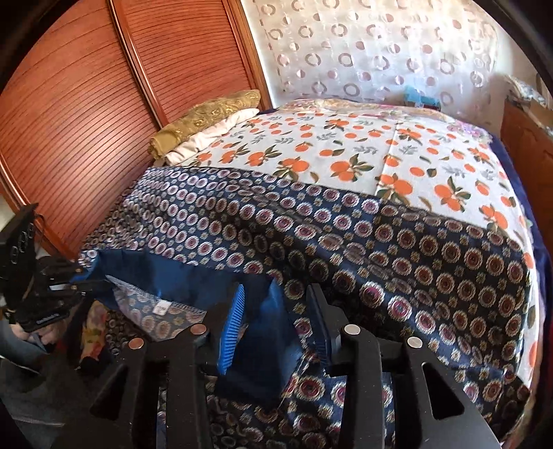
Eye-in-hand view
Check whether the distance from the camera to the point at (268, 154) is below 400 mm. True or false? true
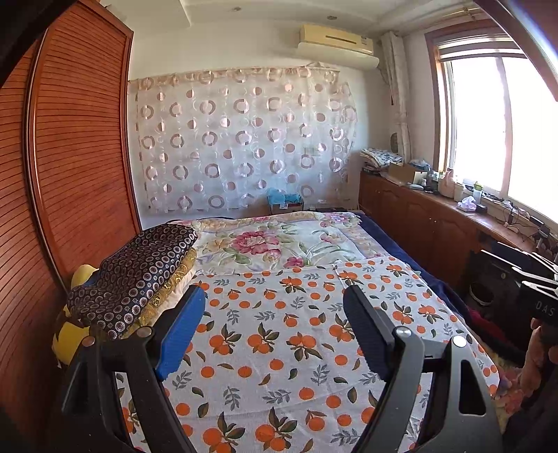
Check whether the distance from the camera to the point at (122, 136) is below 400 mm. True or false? false
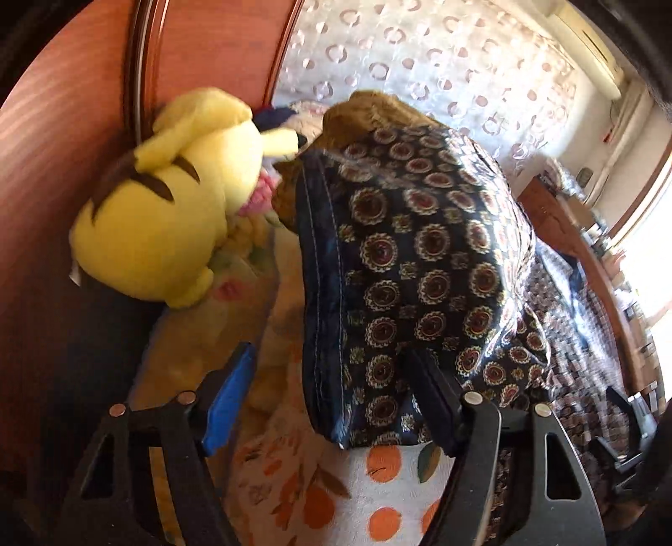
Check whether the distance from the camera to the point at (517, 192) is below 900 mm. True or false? false
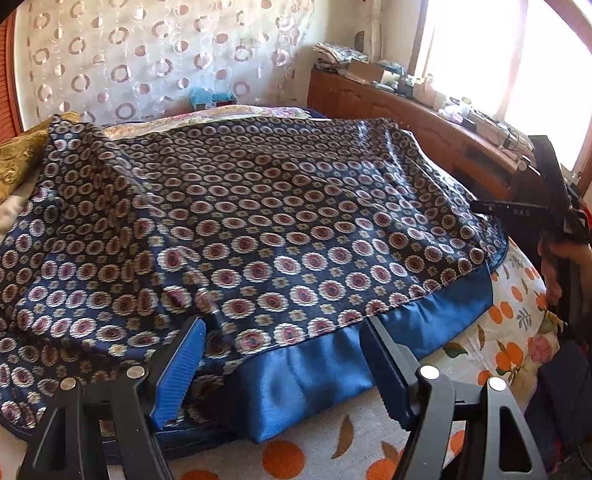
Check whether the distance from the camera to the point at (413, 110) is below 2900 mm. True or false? true
